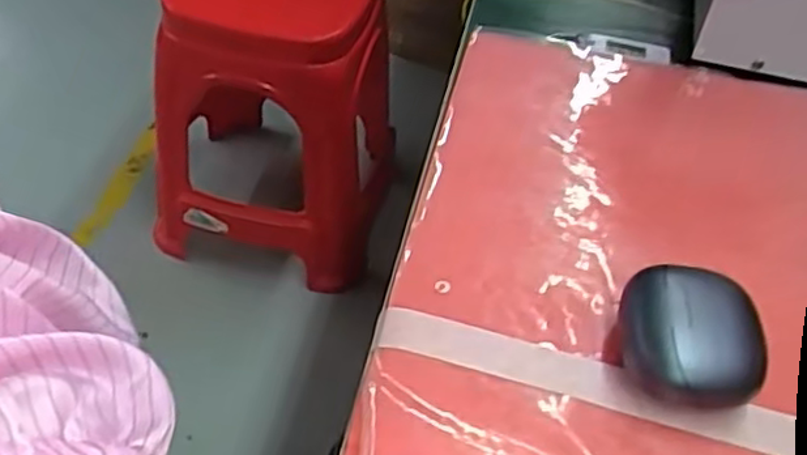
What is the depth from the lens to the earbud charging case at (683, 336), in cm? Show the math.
Edges: (620, 337), (765, 337)
Real size parallel to the image plane ≈ 5.4 cm
Size in the image = 765 − 620 = 145 px
Focal length ≈ 810 px
Distance = focal length × real size ÷ size in the image = 810 × 5.4 ÷ 145 = 30.2 cm
